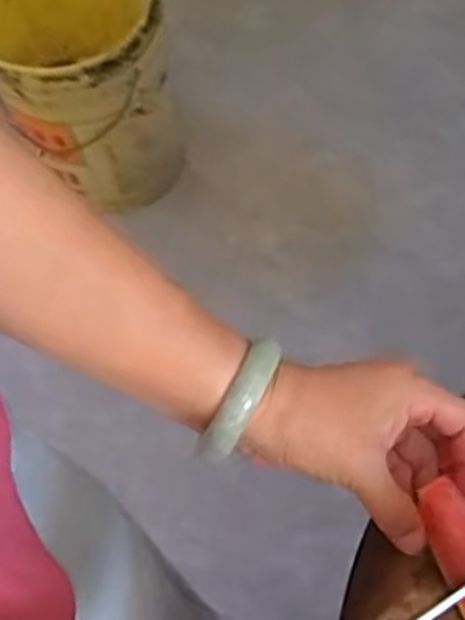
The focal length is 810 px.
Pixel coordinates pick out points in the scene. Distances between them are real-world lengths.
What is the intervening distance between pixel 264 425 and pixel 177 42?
1380mm

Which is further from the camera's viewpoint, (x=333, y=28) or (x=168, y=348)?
(x=333, y=28)

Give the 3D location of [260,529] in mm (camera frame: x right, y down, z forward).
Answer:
(42, 342, 1244)

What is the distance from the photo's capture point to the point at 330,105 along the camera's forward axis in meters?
1.620

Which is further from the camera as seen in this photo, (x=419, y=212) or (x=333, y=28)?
(x=333, y=28)

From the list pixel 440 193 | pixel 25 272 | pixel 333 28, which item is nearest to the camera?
pixel 25 272

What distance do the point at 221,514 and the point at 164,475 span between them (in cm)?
11.5

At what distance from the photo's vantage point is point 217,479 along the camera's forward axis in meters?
1.295

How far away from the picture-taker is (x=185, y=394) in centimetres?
39.0

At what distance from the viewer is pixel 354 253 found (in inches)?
61.55

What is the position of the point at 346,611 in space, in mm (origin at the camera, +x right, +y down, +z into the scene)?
(62, 166, 426)

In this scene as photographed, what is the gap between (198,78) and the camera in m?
1.637

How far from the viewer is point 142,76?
135.0cm

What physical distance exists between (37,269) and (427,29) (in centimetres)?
146.5

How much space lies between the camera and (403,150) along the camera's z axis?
156.1 centimetres

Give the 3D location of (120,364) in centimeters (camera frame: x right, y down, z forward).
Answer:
(-5.0, 2.6, 38.8)

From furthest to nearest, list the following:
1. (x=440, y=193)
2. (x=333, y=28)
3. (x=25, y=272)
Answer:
(x=333, y=28) → (x=440, y=193) → (x=25, y=272)

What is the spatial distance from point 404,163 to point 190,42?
460 millimetres

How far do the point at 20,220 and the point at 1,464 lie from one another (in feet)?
0.396

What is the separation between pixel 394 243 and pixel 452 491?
46.01 inches

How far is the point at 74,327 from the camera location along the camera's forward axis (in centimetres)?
37.8

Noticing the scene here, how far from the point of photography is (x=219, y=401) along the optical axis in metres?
0.392

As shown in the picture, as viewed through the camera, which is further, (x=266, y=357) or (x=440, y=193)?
(x=440, y=193)
